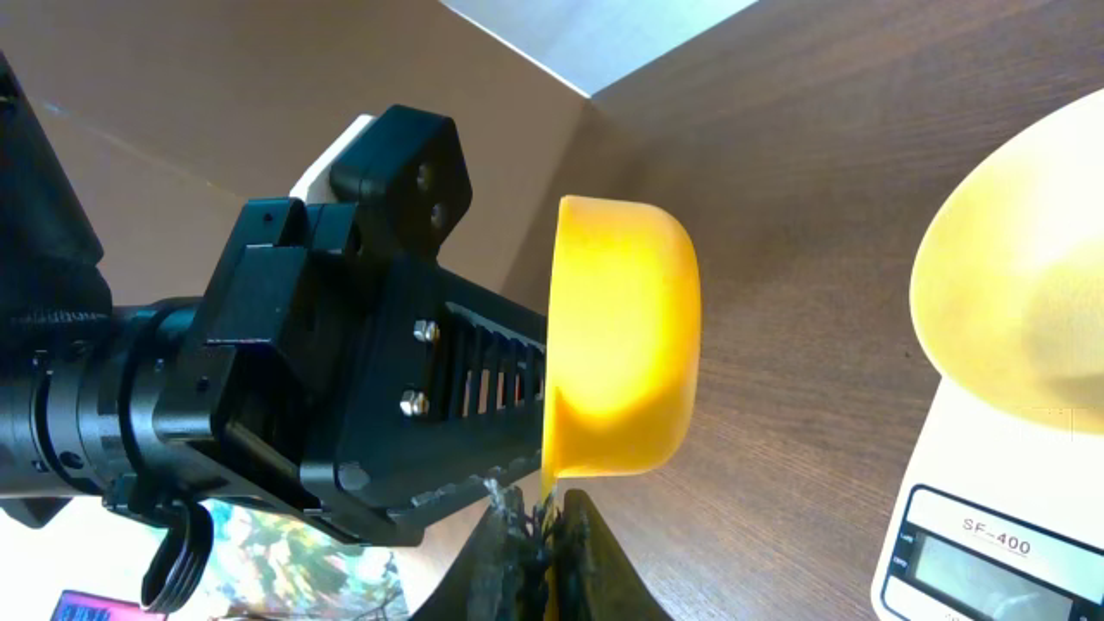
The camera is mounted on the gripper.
- Suppose another picture is butted against this photo's left edge. Is the display located at <953, 570> nearer that shared border than the opposite edge?
- No
- Hauling the display located at <953, 570> over to the bright-yellow scoop located at <627, 290>, which side of the display located at <953, 570> is the trailing side, left or right?
- Right
- If someone looks at this photo as it is, which side, right or left, should they search for the scale located at <994, 537>?
- Right
